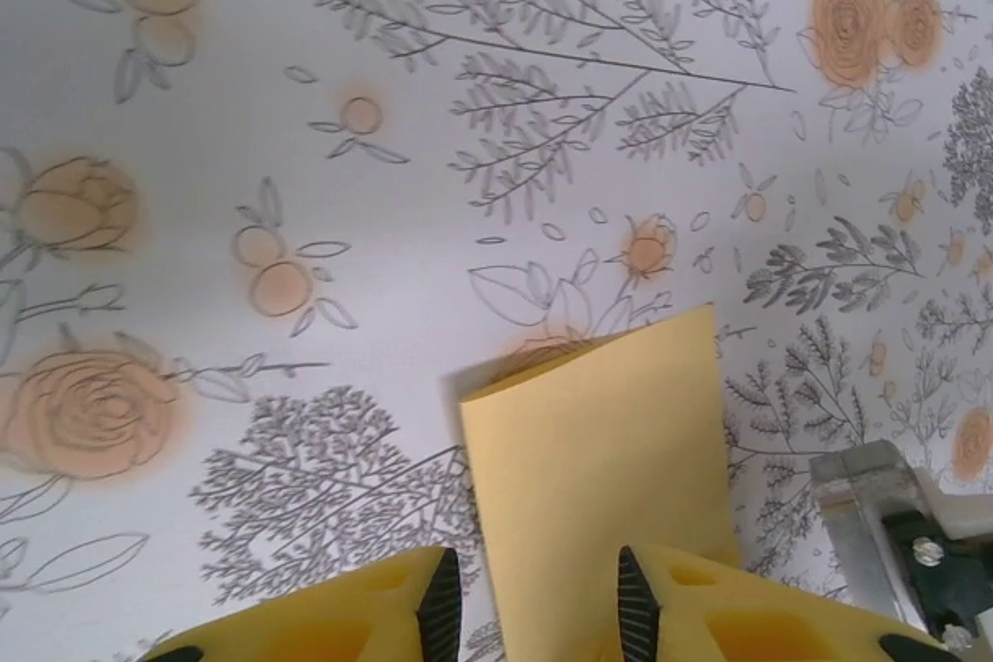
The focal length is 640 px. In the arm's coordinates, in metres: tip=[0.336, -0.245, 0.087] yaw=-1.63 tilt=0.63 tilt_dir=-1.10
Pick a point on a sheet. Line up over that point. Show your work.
Sheet: pixel (595, 470)
Where the gripper would land: (377, 446)
Gap right in the picture ≈ 0.066 m
Gap up in the picture ≈ -0.020 m
Picture right, in the arm's axes = (cos(yaw), sin(yaw)) = (cos(-1.63), sin(-1.63)) = (-0.059, -0.998)
Picture up, in the arm's axes = (-sin(yaw), cos(yaw)) = (0.998, -0.059)
Move = gap right × picture right + gap up × picture up = 0.066 × (-0.059, -0.998) + (-0.020) × (0.998, -0.059) = (-0.024, -0.065) m
Target = tip + move = (0.336, -0.245) + (-0.024, -0.065) = (0.312, -0.310) m
Length of the move = √((-0.024)² + (-0.065)²) = 0.069 m
Already lined up (within 0.02 m)? 0.069 ≥ 0.02, so no
